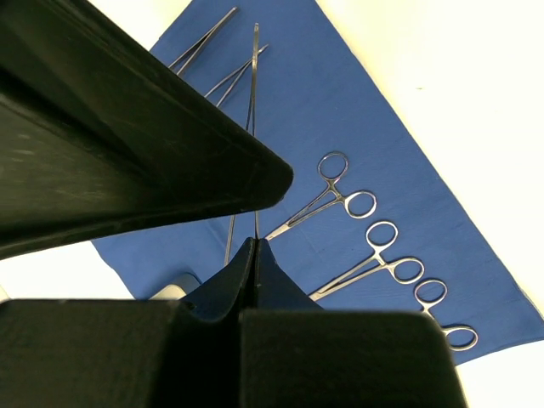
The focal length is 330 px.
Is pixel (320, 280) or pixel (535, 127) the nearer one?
pixel (535, 127)
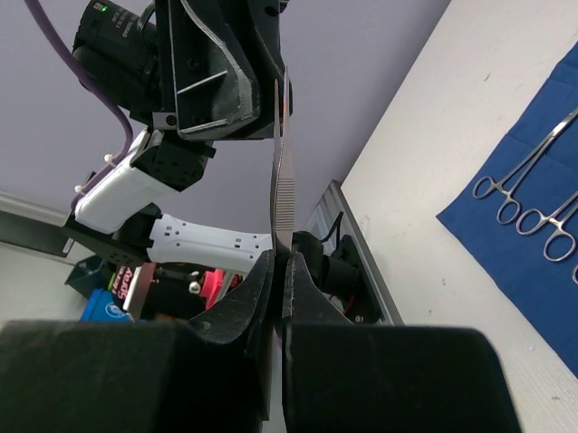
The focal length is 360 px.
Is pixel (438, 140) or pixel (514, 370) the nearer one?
pixel (514, 370)
